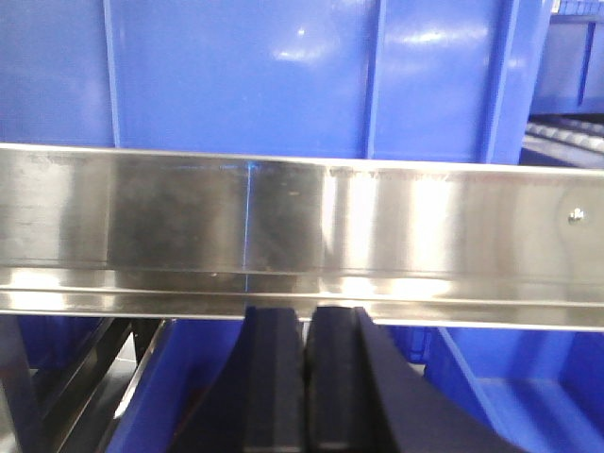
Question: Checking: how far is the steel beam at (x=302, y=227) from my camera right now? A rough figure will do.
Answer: Approximately 25cm.

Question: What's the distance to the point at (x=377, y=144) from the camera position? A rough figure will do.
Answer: Roughly 27cm from the viewpoint.

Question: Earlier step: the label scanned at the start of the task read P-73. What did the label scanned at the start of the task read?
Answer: P-73

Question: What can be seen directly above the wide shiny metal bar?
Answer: Blue panels are above the metal bar.

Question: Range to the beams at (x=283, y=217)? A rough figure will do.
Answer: Roughly 25cm from the viewpoint.

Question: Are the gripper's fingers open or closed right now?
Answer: They look closed.

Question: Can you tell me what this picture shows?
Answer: A dark, blurry gripper at the bottom edge faces a wide, shiny metal bar running across the view, with blue panels above and below it.

